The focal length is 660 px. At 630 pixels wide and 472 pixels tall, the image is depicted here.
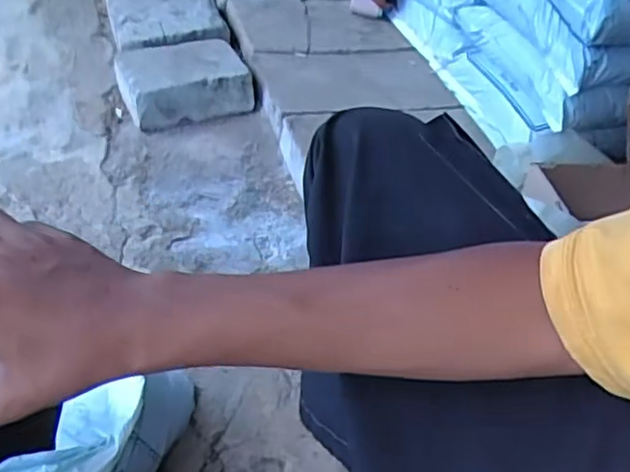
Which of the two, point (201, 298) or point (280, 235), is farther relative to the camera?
point (280, 235)

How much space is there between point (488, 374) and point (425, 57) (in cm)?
95.4

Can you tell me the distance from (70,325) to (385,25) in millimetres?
1077

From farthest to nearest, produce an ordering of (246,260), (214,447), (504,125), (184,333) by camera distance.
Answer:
(504,125) → (246,260) → (214,447) → (184,333)

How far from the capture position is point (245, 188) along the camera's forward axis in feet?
3.204

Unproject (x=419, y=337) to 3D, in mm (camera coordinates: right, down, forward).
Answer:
(56, 55, 351)

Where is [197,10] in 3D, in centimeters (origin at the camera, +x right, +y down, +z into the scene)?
(-21.0, -40.6, 117.7)

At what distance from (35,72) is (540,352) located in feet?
3.316

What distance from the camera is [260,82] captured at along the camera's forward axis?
1.064 m

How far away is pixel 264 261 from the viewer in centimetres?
84.9

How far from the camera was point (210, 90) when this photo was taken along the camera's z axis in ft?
3.349

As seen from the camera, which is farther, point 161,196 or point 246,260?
point 161,196

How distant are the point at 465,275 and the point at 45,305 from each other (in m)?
0.216

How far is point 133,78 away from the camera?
97.9 cm

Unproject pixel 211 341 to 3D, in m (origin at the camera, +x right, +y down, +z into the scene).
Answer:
(-0.054, 0.055, 0.341)

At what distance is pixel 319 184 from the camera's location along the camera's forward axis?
499 millimetres

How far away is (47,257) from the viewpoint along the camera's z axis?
1.152 feet

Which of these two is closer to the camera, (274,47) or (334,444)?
(334,444)

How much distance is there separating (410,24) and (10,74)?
714 mm

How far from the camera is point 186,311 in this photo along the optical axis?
33.5 centimetres

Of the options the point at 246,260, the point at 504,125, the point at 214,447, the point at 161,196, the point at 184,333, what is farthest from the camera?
the point at 504,125

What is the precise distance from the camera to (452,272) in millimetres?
349

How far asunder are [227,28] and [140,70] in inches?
8.80
